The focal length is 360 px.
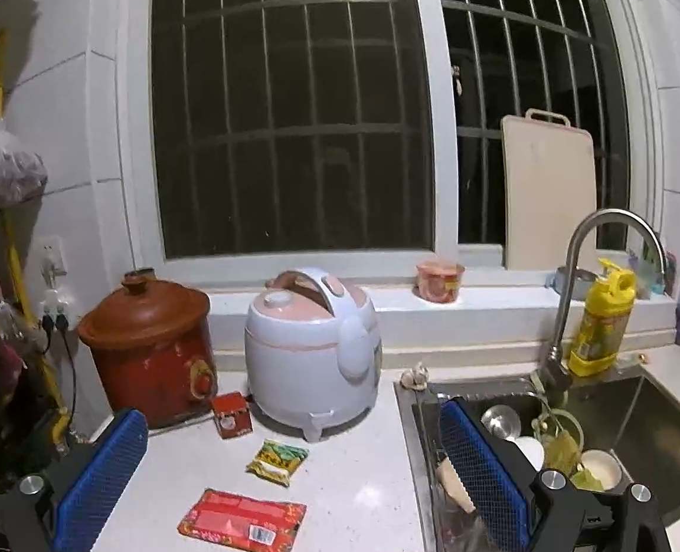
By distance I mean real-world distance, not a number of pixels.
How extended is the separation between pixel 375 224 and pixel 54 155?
0.776 metres

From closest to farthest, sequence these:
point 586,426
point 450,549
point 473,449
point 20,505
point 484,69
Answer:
point 20,505
point 473,449
point 450,549
point 586,426
point 484,69

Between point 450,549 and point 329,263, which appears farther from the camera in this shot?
point 329,263

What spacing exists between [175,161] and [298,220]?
1.193 feet

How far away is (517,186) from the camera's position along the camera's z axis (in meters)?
0.742

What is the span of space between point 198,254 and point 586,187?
3.144ft

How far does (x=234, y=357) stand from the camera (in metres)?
0.680

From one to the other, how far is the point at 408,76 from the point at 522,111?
33.4 centimetres

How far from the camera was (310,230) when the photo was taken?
3.018ft

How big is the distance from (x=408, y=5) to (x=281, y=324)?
859 mm

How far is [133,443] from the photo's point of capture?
0.087 metres

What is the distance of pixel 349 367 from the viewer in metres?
0.461

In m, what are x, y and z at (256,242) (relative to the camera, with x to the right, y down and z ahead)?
(-0.214, -0.089, 0.919)

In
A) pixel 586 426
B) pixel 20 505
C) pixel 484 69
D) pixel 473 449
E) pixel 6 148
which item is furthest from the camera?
pixel 484 69

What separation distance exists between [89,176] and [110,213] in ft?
0.330

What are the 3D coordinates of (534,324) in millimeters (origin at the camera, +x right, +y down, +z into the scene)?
(414, 92, 684)

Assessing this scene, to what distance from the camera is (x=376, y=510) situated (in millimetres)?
369

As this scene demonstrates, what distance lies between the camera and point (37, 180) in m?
0.539

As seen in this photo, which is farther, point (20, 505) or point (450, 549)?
point (450, 549)

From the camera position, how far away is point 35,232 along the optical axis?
23.59 inches

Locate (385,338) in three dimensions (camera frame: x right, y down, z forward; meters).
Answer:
(0.088, 0.118, 0.683)

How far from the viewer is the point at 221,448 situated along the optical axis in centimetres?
47.0
